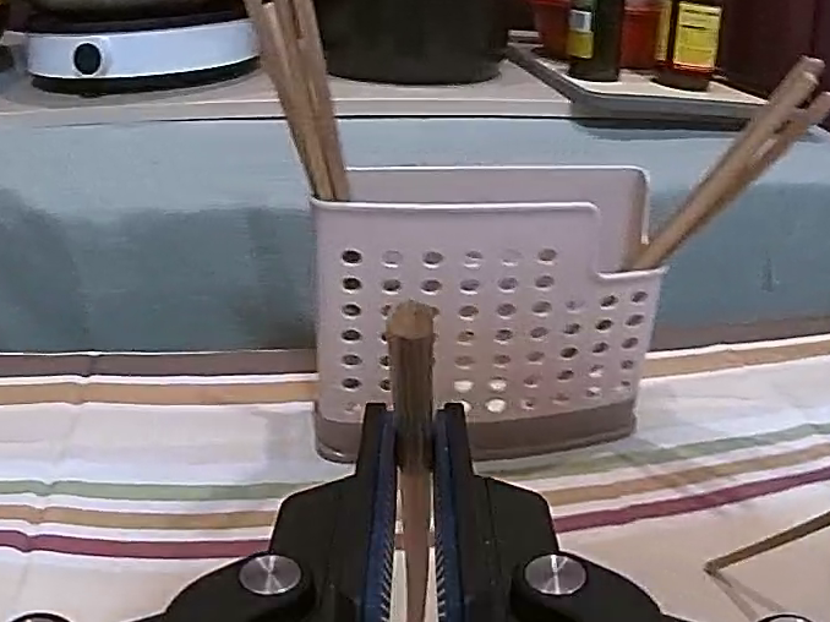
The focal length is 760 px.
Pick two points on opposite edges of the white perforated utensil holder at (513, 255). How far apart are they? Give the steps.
True size ≈ 17.9 cm
Edge pixels: (316, 314), (656, 309)
Apparent size = √((656 - 316)² + (314 - 309)²) = 340 px
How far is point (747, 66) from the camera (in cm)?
106.3
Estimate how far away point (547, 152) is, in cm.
65.5
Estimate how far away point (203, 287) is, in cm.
59.1
